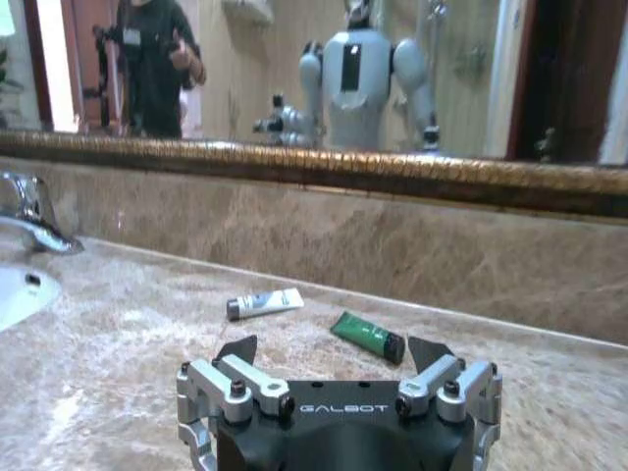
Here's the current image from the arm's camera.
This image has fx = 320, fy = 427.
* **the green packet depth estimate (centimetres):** 38.7
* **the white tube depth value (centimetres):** 45.0
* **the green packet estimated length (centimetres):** 9.0
